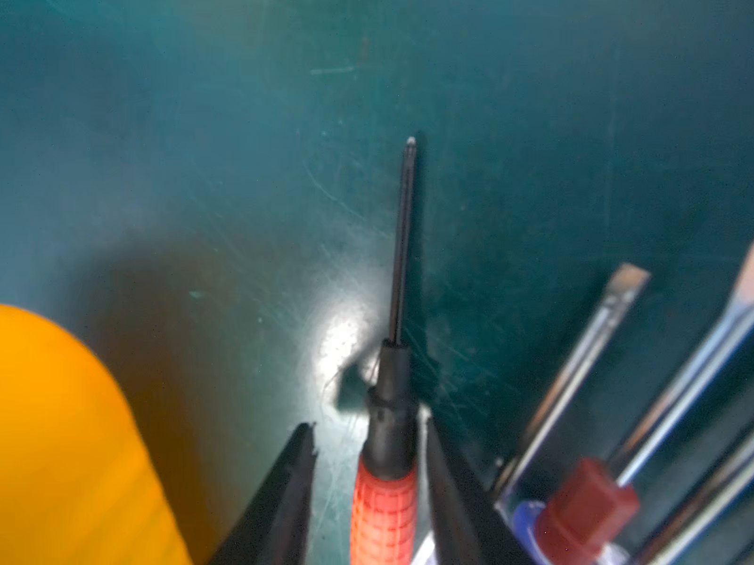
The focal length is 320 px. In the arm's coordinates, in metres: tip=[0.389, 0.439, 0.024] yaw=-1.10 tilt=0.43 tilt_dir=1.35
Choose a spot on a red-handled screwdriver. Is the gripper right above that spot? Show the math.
Red-handled screwdriver: at (383, 499)
Going straight down, the gripper lands at: (362, 454)
Error right in the picture ≈ 0.009 m
Error up in the picture ≈ -0.005 m
Picture right, in the arm's axes = (cos(yaw), sin(yaw)) = (cos(-1.10), sin(-1.10)) = (0.454, -0.891)
Picture up, in the arm's axes = (-sin(yaw), cos(yaw)) = (0.891, 0.454)
Move = error right × picture right + error up × picture up = 0.009 × (0.454, -0.891) + (-0.005) × (0.891, 0.454) = (0.000, -0.010) m
Goal = tip + move = (0.389, 0.439) + (0.000, -0.010) = (0.389, 0.429) m
Distance to move = √(0.000² + (-0.010)²) = 0.010 m
Lined up (within 0.02 m)? 0.010 < 0.02, so yes
